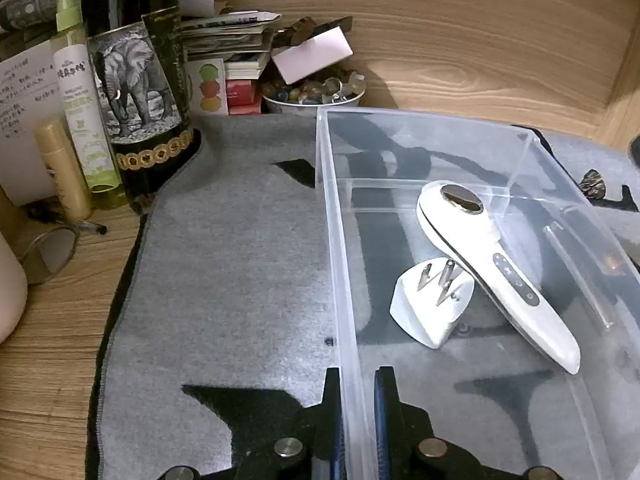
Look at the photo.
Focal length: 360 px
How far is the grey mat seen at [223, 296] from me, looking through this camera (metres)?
The distance between the lens and the grey mat seen at [223, 296] is 0.199 metres.
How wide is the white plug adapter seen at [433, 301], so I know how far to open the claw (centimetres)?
A grasp on the white plug adapter seen at [433, 301] requires a jaw opening of about 3.7 centimetres.
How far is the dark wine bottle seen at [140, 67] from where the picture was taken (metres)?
The dark wine bottle seen at [140, 67] has a depth from the camera of 0.159 metres.
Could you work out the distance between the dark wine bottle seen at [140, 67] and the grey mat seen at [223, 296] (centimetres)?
The actual distance between the dark wine bottle seen at [140, 67] and the grey mat seen at [223, 296] is close to 16.1 centimetres.
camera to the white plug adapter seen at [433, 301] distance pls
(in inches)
The depth of the white plug adapter seen at [433, 301] is 6.8 inches.
